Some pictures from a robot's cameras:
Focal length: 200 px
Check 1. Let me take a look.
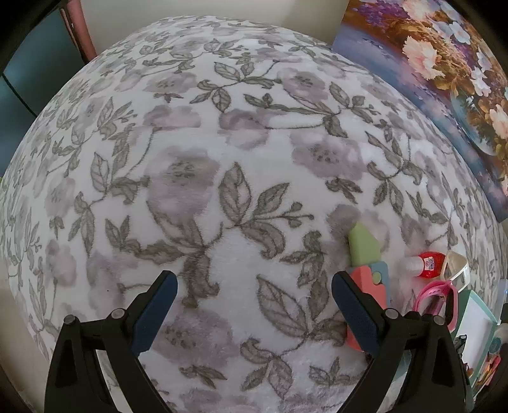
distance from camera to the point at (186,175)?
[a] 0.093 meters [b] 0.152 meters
b
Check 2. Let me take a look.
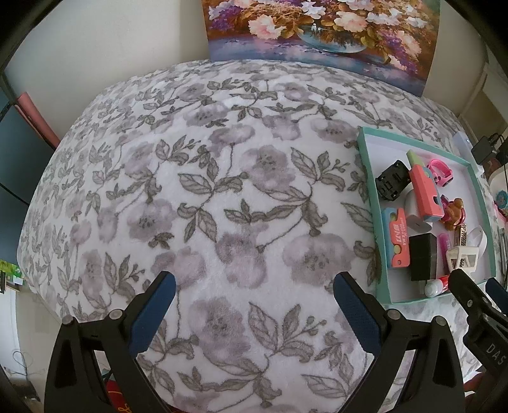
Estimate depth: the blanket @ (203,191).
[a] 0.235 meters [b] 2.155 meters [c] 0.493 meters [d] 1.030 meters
a
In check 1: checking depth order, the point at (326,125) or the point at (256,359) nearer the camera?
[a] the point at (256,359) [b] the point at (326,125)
a
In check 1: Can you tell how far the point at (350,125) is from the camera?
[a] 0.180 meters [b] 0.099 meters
a
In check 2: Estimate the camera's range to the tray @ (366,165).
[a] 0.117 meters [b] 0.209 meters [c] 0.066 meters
b
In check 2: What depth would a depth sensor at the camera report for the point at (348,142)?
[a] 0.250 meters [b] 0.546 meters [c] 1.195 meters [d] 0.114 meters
a
